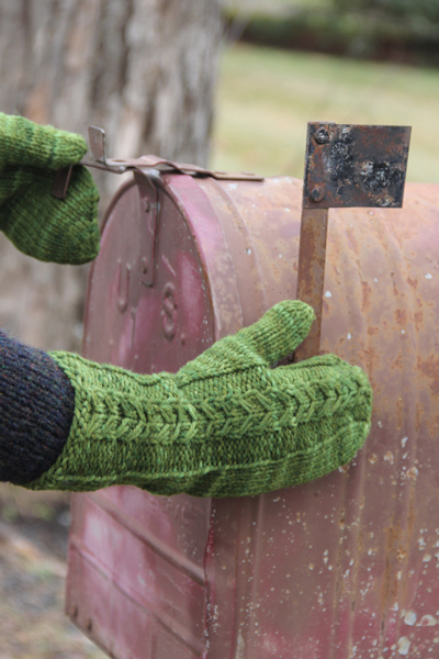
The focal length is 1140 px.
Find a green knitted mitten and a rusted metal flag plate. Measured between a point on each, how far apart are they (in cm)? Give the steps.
Green knitted mitten: at (216, 416), depth ≈ 75.2 cm
Rusted metal flag plate: at (355, 165), depth ≈ 80.0 cm
Offset in the image plane ≈ 19.8 cm
Depth offset = 80.0 - 75.2 = 4.8 cm
Distance = √(offset in the image plane² + depth offset²) = √(19.8² + 4.8²) = 20.4 cm
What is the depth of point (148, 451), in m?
0.743
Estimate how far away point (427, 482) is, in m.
0.850
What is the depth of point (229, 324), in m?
0.805
